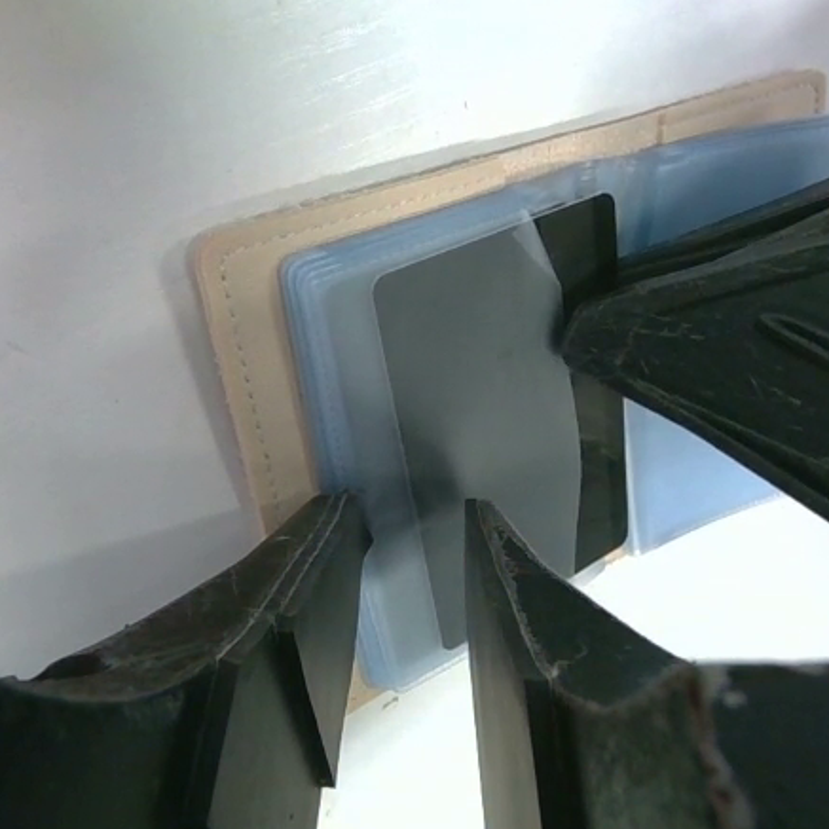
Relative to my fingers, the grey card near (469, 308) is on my right.
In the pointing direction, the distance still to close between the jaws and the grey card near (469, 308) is 3 cm.
